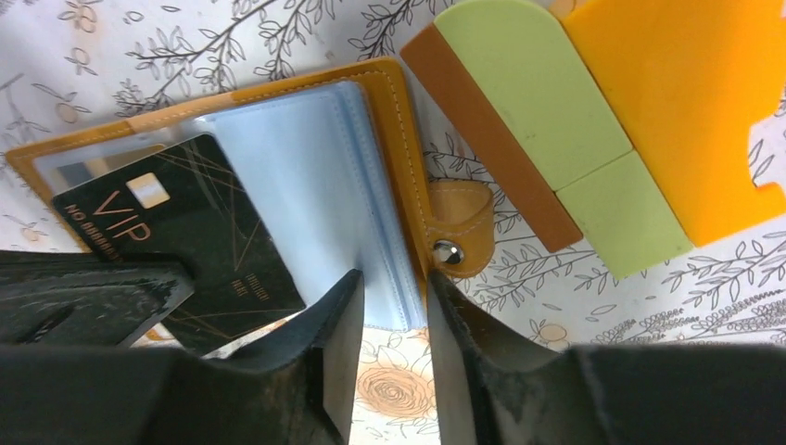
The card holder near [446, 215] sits 5.3 in from the camera.
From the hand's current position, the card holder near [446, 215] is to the right.
